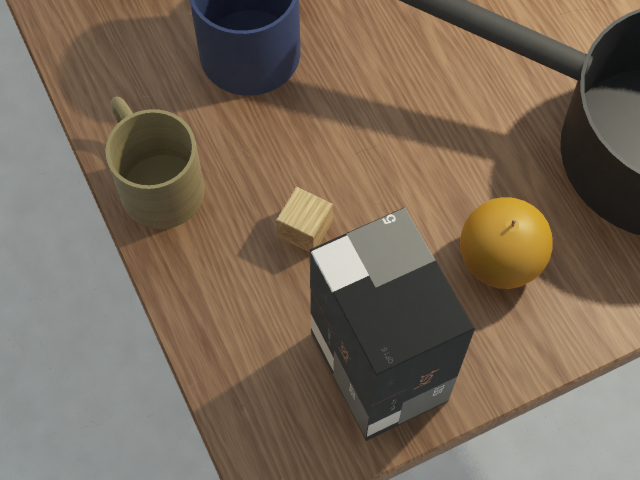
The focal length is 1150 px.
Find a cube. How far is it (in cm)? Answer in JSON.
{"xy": [304, 219], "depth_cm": 92.2}
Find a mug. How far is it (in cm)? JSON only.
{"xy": [154, 161], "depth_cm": 97.7}
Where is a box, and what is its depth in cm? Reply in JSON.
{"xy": [386, 322], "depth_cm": 74.3}
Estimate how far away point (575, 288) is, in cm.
93.5
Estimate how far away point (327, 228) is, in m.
0.95
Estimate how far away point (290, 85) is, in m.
1.01
